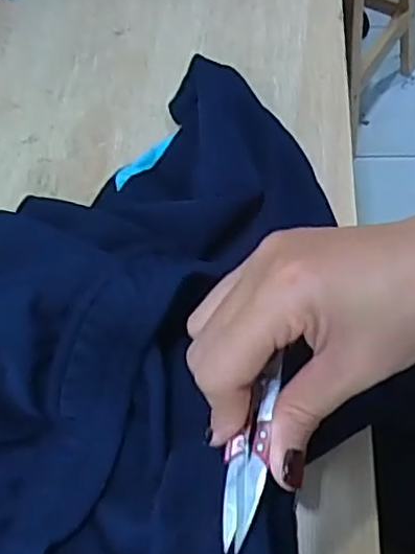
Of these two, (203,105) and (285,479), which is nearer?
(285,479)

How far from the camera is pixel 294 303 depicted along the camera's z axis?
23.8 cm

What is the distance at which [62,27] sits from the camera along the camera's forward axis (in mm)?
476

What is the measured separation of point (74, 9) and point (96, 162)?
0.130 m

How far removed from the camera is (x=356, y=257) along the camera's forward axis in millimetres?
248

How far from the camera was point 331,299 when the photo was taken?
0.239m

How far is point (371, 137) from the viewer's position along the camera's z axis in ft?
4.519

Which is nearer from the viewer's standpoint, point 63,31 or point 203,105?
point 203,105

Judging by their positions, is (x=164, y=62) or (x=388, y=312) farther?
(x=164, y=62)

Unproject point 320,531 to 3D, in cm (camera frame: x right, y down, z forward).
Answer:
(5.4, 12.0, 31.2)

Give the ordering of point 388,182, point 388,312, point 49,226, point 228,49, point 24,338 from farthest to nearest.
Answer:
point 388,182, point 228,49, point 49,226, point 24,338, point 388,312

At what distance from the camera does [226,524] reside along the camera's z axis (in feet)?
0.850

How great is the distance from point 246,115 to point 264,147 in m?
0.026

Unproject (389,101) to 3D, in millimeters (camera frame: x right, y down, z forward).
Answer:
(398, -383, 1416)

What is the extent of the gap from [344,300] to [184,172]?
0.606 feet

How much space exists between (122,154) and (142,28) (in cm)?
11.4

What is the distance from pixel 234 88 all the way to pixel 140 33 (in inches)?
4.52

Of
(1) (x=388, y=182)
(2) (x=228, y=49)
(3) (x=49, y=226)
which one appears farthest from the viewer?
(1) (x=388, y=182)

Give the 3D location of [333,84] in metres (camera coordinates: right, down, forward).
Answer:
(0.086, -0.132, 0.444)

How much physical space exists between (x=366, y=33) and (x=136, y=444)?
54.94 inches

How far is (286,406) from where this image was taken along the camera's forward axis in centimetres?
25.8

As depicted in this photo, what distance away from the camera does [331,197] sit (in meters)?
0.396

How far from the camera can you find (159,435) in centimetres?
31.6
